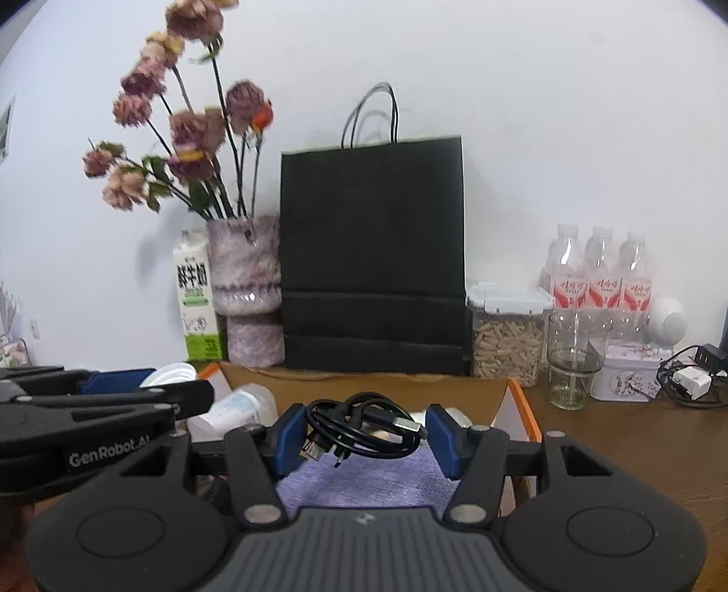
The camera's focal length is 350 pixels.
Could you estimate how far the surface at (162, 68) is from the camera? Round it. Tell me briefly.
About 13 inches.

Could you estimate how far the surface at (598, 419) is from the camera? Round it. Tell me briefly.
About 13 inches.

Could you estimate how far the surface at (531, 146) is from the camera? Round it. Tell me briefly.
About 18 inches.

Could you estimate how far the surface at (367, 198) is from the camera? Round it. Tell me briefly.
About 17 inches.

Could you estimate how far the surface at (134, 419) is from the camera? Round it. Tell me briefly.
About 4 inches.

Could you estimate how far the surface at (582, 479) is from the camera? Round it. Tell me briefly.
About 2 inches.

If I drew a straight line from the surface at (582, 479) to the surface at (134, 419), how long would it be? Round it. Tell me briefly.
Looks like 5 inches.

